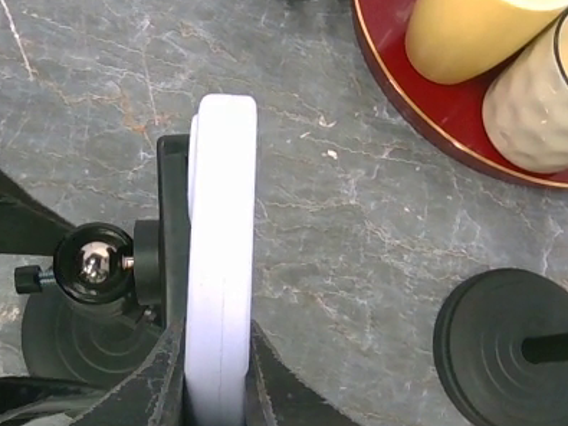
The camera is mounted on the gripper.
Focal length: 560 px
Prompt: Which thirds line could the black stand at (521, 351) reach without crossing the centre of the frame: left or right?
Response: right

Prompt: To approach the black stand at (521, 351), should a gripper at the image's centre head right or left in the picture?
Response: right

